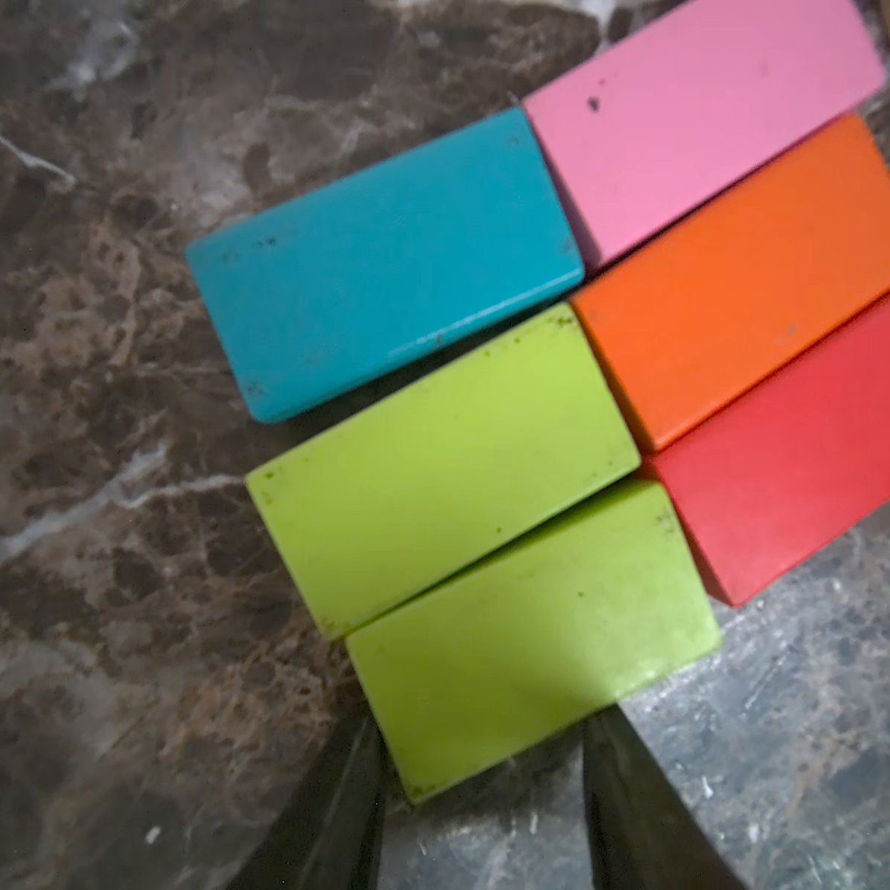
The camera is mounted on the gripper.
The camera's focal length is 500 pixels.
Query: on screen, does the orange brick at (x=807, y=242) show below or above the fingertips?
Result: In the shot, the orange brick at (x=807, y=242) is above the fingertips.
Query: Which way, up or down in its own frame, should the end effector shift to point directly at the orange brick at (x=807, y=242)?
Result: Go up.
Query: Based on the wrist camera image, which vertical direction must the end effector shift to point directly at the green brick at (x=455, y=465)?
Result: Looks like up.
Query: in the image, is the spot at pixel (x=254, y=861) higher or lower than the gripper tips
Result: The spot at pixel (x=254, y=861) is lower in the image.
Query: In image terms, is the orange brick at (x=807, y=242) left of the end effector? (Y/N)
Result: N
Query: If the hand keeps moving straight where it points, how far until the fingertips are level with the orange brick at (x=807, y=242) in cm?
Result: The orange brick at (x=807, y=242): 3.0 cm.
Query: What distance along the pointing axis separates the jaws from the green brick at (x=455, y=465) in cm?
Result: It's 1.0 cm.
